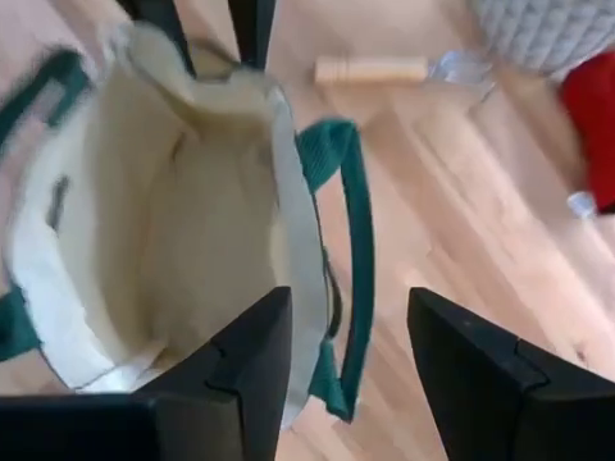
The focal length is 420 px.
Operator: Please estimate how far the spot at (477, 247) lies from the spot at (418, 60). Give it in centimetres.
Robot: about 16.8 cm
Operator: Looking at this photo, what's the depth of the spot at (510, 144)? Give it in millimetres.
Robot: about 373 mm
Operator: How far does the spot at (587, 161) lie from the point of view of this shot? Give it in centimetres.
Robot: about 38.5 cm
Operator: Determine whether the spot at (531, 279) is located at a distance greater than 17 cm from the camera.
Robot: yep
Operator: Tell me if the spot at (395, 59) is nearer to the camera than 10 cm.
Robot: nope
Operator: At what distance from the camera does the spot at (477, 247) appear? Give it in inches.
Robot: about 14.3 in
